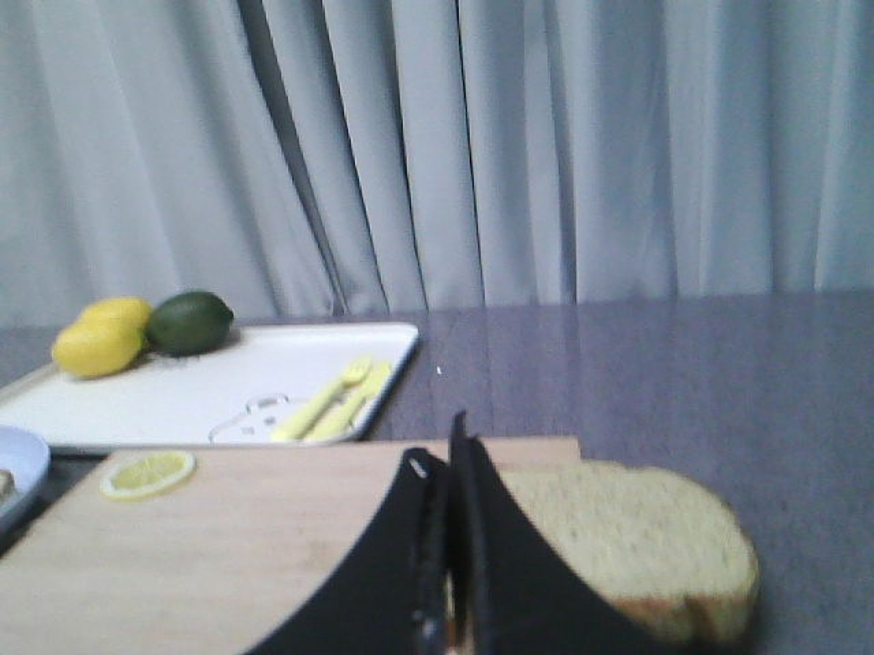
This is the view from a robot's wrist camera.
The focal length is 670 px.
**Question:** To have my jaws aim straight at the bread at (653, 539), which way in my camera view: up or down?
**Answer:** Nudge it down.

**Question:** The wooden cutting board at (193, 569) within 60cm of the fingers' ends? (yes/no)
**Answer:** Yes.

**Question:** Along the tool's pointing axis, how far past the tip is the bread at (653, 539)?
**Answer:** Roughly 15.4cm.

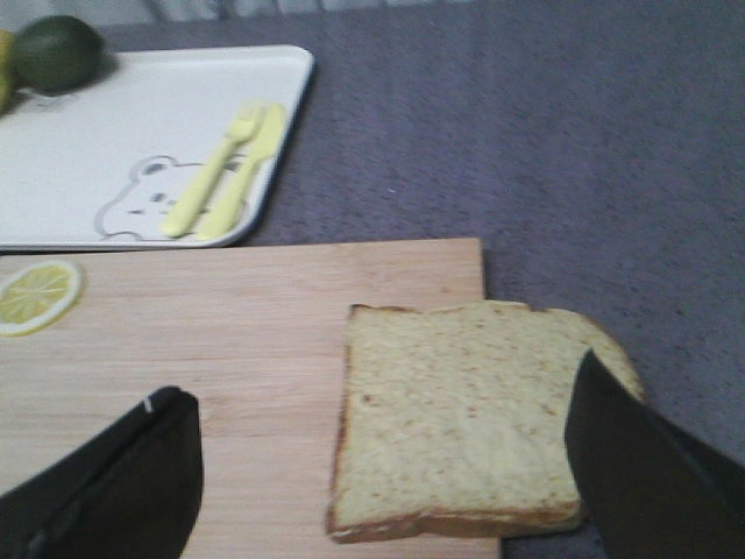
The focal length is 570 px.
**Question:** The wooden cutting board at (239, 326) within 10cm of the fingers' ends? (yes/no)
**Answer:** No.

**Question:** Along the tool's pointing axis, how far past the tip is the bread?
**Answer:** Roughly 13.6cm.

